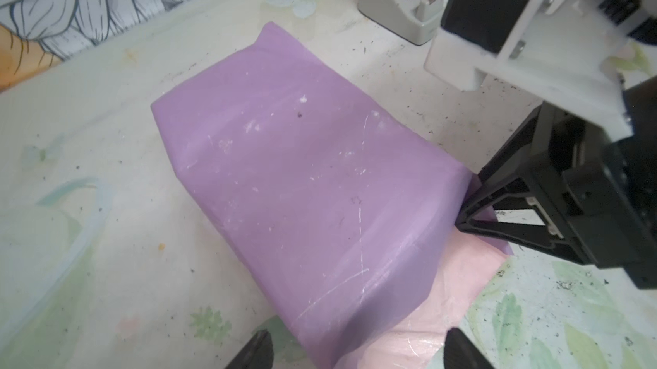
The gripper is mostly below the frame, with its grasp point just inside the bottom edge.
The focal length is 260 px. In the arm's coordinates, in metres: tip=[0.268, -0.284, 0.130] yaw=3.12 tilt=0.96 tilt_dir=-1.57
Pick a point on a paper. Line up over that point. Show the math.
Paper: at (303, 166)
Where the gripper would land: (360, 347)
Error right in the picture ≈ -0.036 m
Error up in the picture ≈ 0.099 m
Picture right, in the arm's axes = (cos(yaw), sin(yaw)) = (cos(3.12), sin(3.12)) = (-1.000, 0.022)
Picture up, in the arm's axes = (-sin(yaw), cos(yaw)) = (-0.022, -1.000)
Move = error right × picture right + error up × picture up = -0.036 × (-1.000, 0.022) + 0.099 × (-0.022, -1.000) = (0.034, -0.100) m
Goal = tip + move = (0.268, -0.284) + (0.034, -0.100) = (0.302, -0.384) m
Distance to move = √(0.034² + (-0.100)²) = 0.106 m
Lined up to begin with (within 0.02 m)? 0.106 ≥ 0.02, so no
